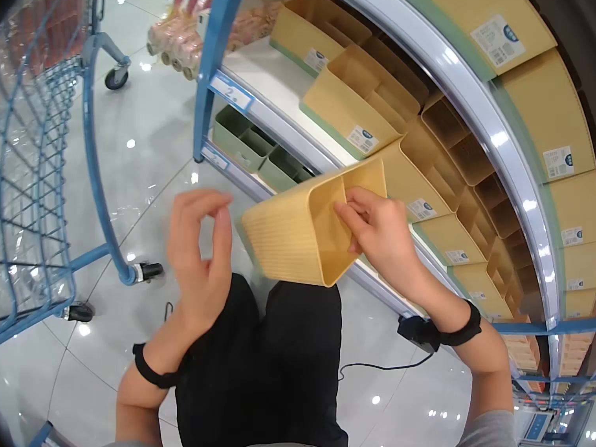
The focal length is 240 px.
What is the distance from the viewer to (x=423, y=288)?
204 mm

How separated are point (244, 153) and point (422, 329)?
52.4 centimetres

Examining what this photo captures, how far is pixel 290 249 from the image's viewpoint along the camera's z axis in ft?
0.733

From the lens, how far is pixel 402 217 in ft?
0.712

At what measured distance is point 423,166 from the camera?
38.3cm

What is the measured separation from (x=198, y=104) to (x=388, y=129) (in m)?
0.381

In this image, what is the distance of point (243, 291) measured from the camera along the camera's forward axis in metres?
0.557

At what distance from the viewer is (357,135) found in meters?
0.375

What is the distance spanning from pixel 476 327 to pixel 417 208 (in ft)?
0.803

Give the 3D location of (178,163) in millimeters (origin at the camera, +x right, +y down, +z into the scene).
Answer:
(-385, -192, 697)

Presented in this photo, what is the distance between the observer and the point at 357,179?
0.326 metres

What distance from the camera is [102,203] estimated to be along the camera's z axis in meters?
0.366

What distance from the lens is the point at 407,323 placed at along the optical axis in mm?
262

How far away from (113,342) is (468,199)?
0.975m

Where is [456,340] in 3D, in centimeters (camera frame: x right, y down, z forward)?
(18.4, 13.7, 21.4)

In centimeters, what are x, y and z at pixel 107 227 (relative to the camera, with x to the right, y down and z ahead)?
(-39.2, 0.7, 38.2)

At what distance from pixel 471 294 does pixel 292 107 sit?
0.615 m

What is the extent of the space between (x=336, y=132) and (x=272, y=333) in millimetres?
402
